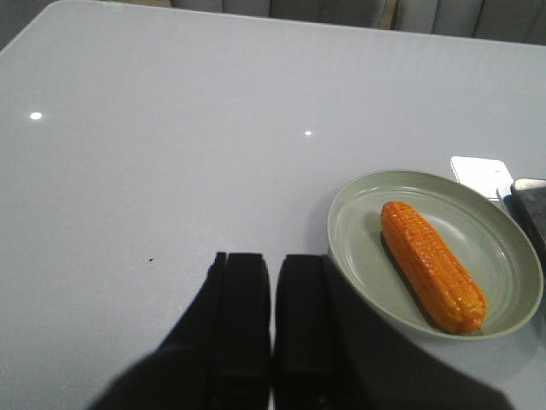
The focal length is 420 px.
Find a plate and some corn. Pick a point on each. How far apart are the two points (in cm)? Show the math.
Plate: at (358, 248), depth ≈ 40.8 cm
Corn: at (431, 266), depth ≈ 36.1 cm
Difference in the image plane ≈ 5.3 cm
Depth difference = 40.8 − 36.1 = 4.7 cm
Distance = √(difference in the image plane² + depth difference²) = √(5.3² + 4.7²) = 7.1 cm
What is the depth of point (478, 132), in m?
0.582
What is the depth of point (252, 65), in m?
0.665
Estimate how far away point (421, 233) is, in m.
0.385
